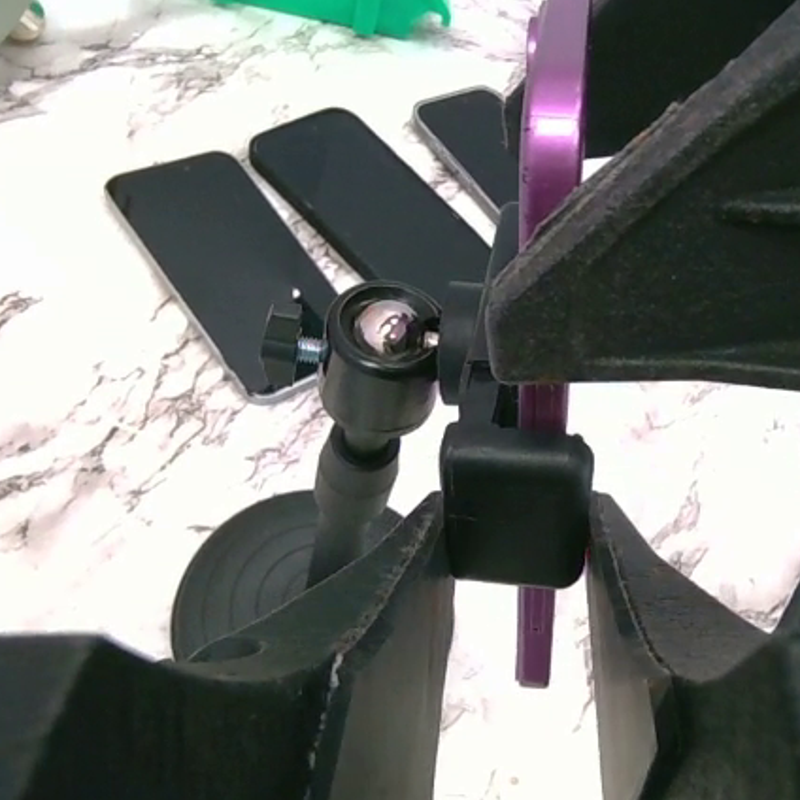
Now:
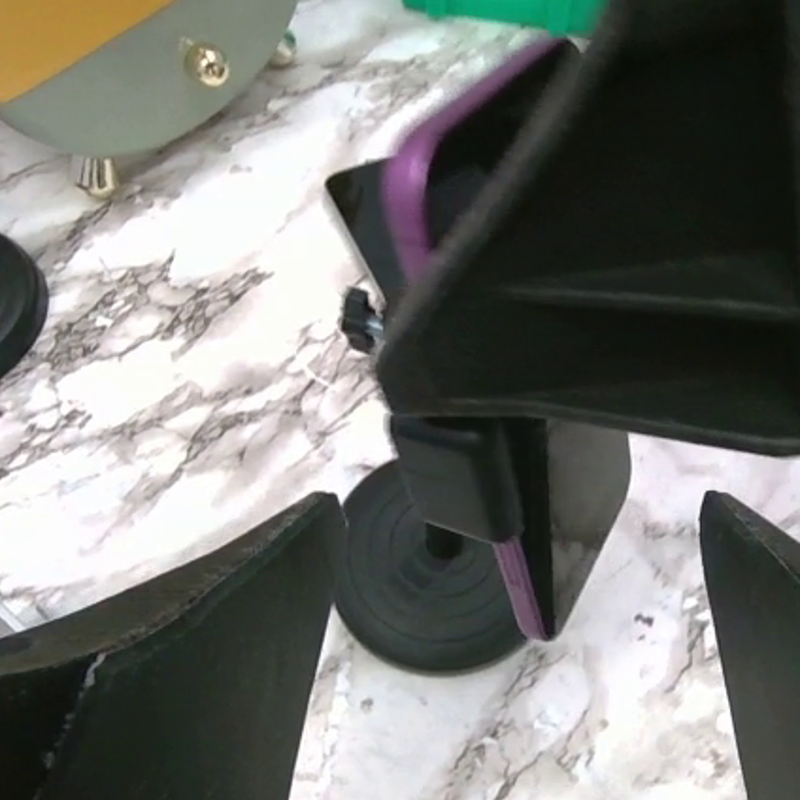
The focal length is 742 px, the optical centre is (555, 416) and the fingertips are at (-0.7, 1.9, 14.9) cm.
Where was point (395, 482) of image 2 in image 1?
[252, 539]
